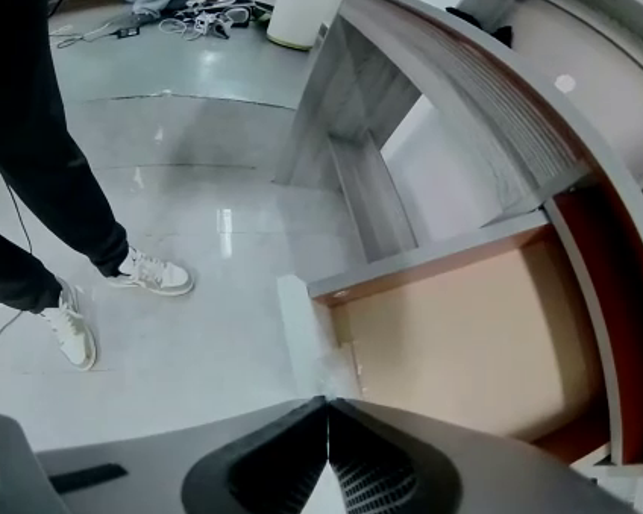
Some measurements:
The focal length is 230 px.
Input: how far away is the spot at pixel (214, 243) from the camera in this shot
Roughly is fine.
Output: About 28 in.
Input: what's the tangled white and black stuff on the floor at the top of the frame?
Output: It looks like a pile of cables.
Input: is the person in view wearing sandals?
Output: No, they're wearing white sneakers.
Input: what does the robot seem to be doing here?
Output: Opening or closing a drawer
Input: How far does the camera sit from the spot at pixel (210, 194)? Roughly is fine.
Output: About 30 in.
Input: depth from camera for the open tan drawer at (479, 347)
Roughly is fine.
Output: About 6 in.
